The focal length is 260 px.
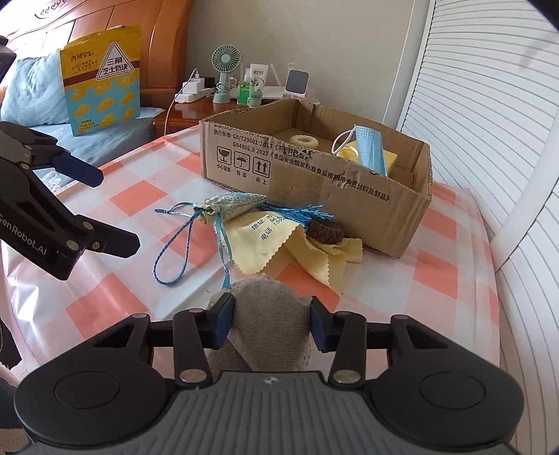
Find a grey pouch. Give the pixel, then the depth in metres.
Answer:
(269, 315), 0.122 metres

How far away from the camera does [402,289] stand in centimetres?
21.7

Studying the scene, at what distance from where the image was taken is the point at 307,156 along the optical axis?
22.5 centimetres

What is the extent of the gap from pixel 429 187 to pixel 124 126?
77.8 cm

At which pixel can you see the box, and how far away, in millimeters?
(314, 182), 237 millimeters

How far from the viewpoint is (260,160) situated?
25.4 cm

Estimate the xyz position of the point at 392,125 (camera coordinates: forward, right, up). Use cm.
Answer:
(90.2, 49.4, 46.4)

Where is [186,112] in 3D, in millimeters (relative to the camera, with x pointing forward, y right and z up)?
(689, -254, 386)

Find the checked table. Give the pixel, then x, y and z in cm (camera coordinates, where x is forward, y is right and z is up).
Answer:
[437,273], at (23.5, 17.7, -3.5)

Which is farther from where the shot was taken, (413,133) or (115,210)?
(413,133)

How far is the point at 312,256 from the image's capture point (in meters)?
0.213

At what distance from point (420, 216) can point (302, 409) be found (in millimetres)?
205

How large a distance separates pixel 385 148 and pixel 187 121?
0.521m

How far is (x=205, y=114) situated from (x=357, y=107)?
0.608 metres

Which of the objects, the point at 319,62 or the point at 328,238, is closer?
the point at 328,238

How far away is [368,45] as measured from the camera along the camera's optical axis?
2.377ft

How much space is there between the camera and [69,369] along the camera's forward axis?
4.7 centimetres

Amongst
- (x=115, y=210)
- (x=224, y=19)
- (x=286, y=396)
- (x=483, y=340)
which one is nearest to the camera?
(x=286, y=396)

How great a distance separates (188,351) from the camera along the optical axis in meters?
0.067

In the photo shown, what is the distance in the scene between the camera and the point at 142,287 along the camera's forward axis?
0.189 metres
